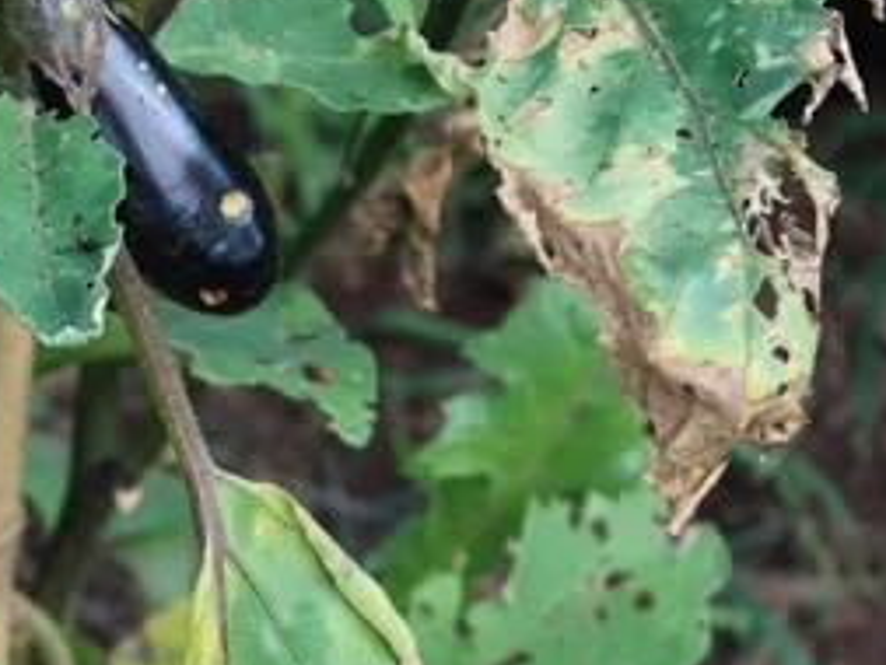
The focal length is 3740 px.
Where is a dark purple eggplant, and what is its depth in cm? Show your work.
Pixel: (183, 183)
Opposite edges: (110, 12), (239, 309)
Apparent span = sqrt((239 - 110)**2 + (309 - 12)**2) = 324 px
Physical span ~ 7.2 cm
Depth = focal length * physical span / apparent span = 3740 * 7.2 / 324 = 83.1 cm
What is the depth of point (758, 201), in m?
0.777
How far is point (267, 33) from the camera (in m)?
0.848
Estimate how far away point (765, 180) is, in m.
0.779
